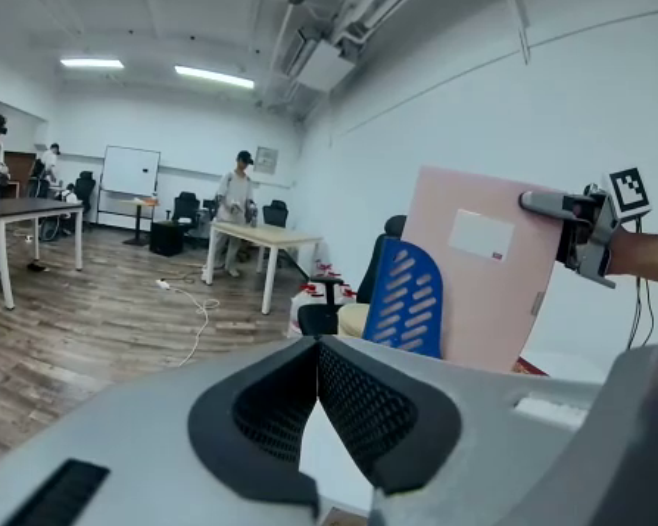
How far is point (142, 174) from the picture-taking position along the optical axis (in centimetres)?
331.8

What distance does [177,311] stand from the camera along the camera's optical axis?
1.82 metres

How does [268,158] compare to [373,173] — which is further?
[268,158]

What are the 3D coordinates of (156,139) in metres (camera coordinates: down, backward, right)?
(-2.344, -3.287, -3.465)

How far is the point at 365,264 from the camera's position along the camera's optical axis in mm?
2064

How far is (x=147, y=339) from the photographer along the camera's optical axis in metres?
1.36

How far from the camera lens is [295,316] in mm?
1736

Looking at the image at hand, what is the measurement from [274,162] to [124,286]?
3.66 meters

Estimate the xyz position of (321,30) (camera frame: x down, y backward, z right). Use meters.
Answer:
(-2.594, -1.686, -0.054)

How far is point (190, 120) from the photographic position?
342.1cm

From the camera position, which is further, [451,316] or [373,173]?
[373,173]

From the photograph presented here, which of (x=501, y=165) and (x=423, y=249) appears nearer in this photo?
(x=423, y=249)

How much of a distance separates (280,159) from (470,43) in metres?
4.15

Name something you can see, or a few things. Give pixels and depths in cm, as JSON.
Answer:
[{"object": "folder", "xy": [485, 273], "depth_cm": 29.8}, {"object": "file holder", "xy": [405, 298], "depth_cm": 37.2}]

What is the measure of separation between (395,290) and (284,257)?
4.29 metres

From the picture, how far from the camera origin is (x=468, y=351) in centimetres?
30.8

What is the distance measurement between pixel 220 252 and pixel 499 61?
3.39 meters

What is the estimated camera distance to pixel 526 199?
0.830ft
